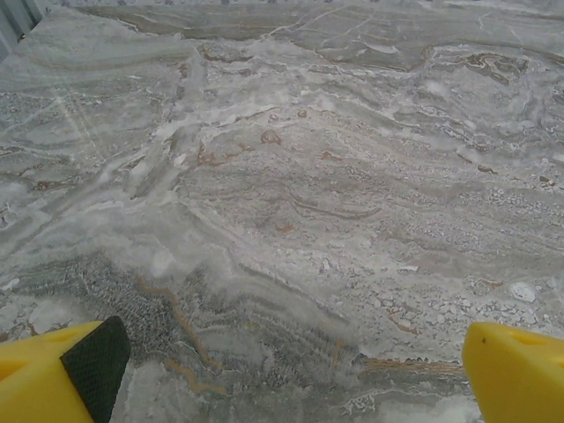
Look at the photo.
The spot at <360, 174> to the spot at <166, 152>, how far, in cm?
roughly 12.6 centimeters
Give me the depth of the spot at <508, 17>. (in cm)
roughly 34.7 centimeters
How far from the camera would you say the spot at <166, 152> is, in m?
roughly 0.227 meters
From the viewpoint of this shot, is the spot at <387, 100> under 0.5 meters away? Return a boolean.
true
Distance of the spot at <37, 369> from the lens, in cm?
roughly 6.5 centimeters
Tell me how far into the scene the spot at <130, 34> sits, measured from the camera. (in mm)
roughly 330 millimeters
